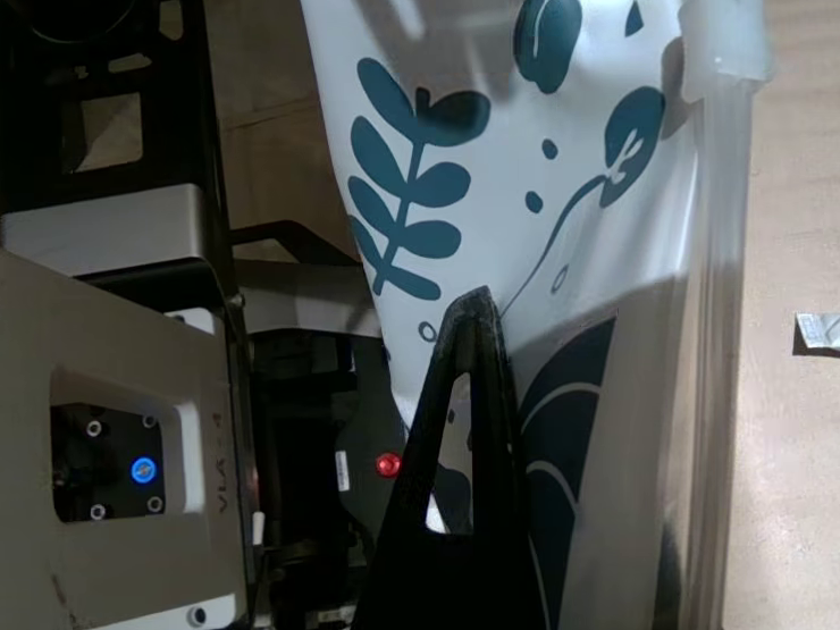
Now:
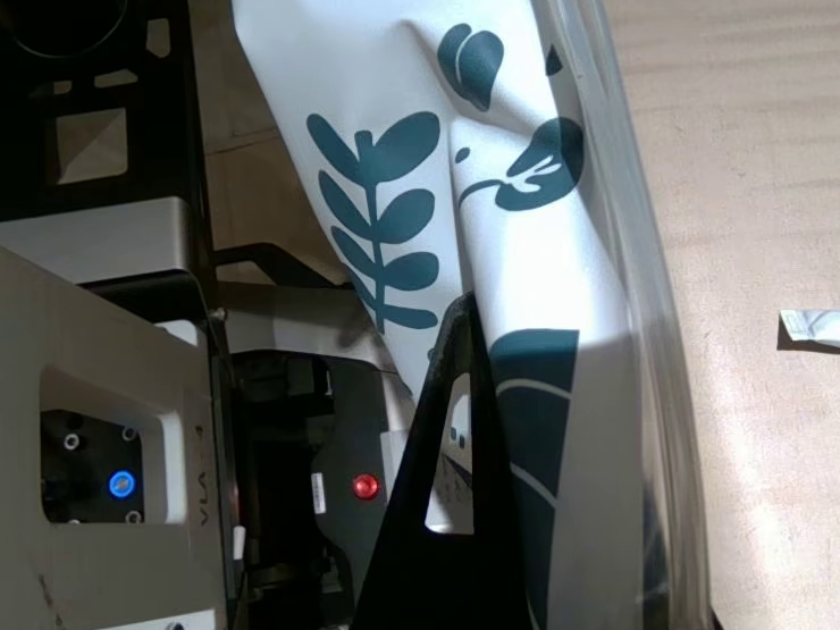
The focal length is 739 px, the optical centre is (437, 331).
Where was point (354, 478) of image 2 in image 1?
[378, 456]
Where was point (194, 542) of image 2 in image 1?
[213, 529]
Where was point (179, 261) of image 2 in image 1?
[195, 249]
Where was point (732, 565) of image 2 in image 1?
[741, 577]
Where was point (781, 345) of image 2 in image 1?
[796, 351]
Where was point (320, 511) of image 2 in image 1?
[344, 488]
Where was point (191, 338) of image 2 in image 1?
[207, 326]
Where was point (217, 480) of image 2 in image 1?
[236, 467]
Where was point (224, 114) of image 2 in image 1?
[246, 87]
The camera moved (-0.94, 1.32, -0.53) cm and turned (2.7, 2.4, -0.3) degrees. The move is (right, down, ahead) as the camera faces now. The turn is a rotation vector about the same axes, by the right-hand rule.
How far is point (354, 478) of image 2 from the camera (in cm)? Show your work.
Same point in image 1: (378, 456)
Lens distortion: small
Corrected for the turn = (378, 456) rotated by (-2.7, -2.4, 0.3) degrees = (345, 492)
Shift in y = 492 − 478 = 14 px
Pixels from centre = 492 − 331 = 161 px
Depth = (focal length × move down − pixels from centre × move ahead) ÷ shift = (739 × 1.32 − 161 × (-0.53)) ÷ 14 = (975.48 − (-85.33)) ÷ 14 = 1060.81 ÷ 14 = 75.8 cm
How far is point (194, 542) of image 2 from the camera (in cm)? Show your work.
Same point in image 1: (213, 529)
Lens distortion: small
Corrected for the turn = (213, 529) rotated by (-2.7, -2.4, 0.3) degrees = (174, 569)
Shift in y = 569 − 542 = 27 px
Pixels from centre = 569 − 331 = 238 px
Depth = (focal length × move down − pixels from centre × move ahead) ÷ shift = (739 × 1.32 − 238 × (-0.53)) ÷ 27 = (975.48 − (-126.14)) ÷ 27 = 1101.62 ÷ 27 = 40.8 cm
